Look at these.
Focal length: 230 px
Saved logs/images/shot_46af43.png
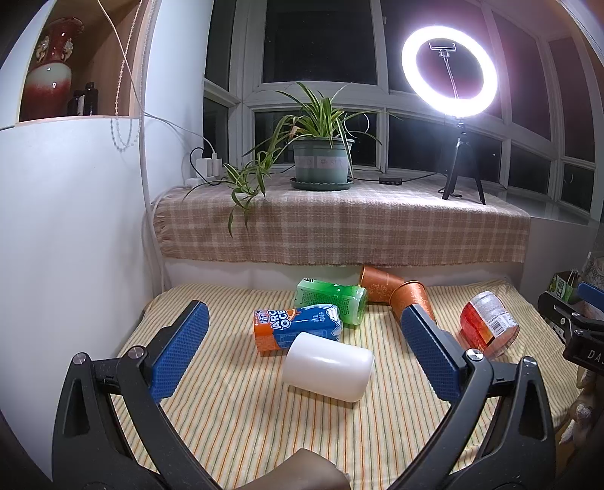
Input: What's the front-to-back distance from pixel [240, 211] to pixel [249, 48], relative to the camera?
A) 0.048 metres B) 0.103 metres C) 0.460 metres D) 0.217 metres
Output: C
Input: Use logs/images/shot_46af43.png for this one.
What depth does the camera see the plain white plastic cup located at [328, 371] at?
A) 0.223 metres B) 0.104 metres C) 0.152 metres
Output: A
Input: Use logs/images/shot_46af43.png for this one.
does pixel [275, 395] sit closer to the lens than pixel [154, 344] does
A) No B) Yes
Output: A
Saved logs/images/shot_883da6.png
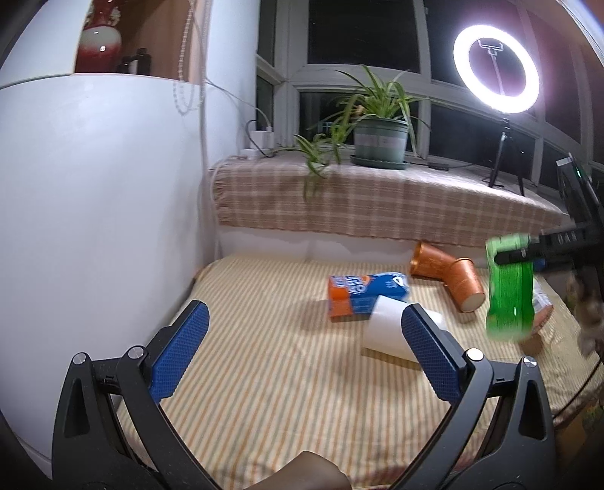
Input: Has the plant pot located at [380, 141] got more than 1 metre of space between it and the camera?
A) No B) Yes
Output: A
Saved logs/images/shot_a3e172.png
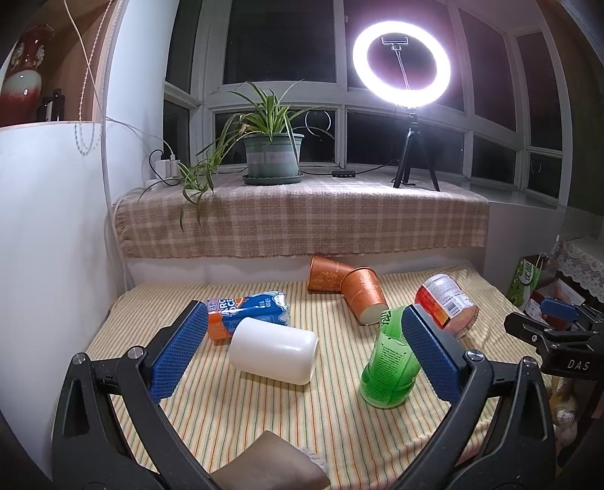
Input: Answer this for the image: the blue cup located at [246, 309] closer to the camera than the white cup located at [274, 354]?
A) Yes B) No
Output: B
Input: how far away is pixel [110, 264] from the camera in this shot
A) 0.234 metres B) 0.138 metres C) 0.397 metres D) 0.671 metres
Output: C
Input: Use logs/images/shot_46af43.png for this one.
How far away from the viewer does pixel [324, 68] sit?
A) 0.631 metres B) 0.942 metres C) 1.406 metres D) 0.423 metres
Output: B
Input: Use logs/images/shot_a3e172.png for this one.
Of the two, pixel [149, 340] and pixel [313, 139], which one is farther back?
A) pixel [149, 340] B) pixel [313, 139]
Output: B
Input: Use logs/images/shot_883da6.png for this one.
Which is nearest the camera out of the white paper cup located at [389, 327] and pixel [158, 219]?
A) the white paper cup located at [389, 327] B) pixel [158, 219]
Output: A
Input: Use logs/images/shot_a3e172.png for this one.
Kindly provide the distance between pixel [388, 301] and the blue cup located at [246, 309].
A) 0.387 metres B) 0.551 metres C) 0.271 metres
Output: C
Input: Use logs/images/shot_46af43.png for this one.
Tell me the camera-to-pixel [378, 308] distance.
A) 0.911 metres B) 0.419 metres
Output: B
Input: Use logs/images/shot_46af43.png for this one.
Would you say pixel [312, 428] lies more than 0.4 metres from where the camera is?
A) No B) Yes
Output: A
